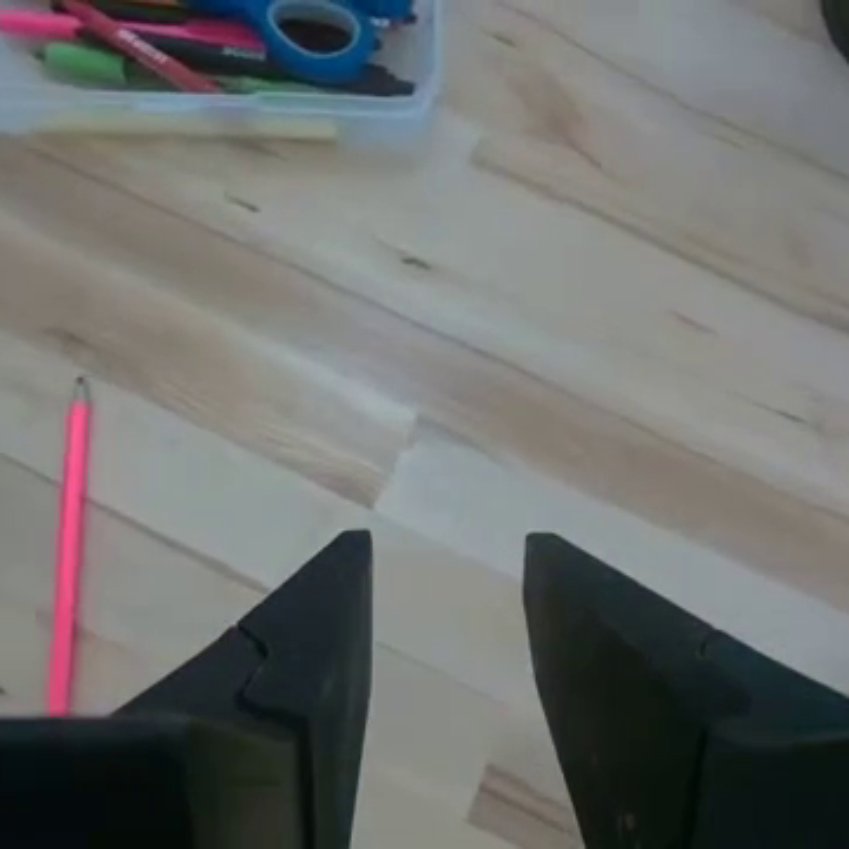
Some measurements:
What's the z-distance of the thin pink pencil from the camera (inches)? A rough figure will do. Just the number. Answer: 12
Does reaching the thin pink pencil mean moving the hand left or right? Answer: left
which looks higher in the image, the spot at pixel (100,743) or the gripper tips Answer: the gripper tips
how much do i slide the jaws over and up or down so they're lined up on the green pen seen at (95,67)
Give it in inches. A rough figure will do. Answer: 5 left, 3 up
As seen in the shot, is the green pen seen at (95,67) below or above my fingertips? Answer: above
